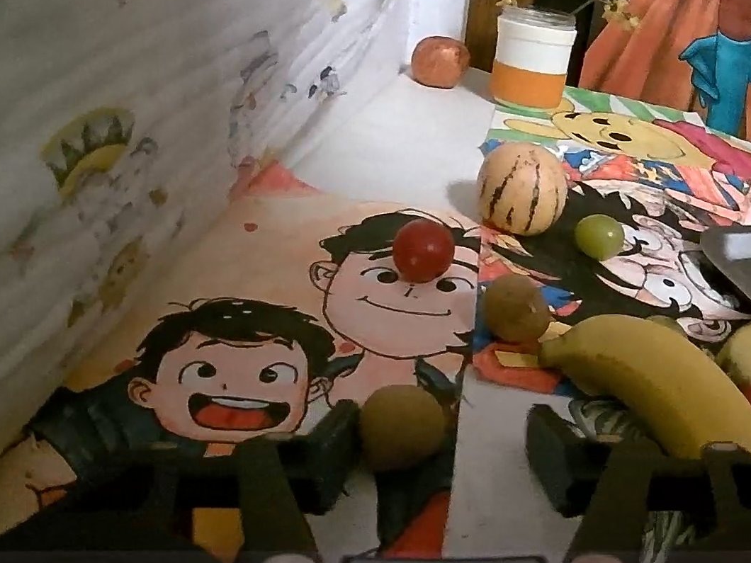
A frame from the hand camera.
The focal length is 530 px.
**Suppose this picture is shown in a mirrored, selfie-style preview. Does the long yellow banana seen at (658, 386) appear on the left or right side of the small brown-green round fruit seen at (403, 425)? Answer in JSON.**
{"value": "left"}

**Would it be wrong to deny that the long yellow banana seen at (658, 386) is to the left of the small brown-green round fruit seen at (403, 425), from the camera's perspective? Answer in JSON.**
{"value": "no"}

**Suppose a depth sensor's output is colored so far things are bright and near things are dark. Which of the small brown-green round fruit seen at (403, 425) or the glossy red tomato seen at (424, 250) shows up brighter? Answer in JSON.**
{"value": "the glossy red tomato"}

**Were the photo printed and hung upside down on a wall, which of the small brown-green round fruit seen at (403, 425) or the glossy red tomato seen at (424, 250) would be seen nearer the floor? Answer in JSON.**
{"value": "the glossy red tomato"}

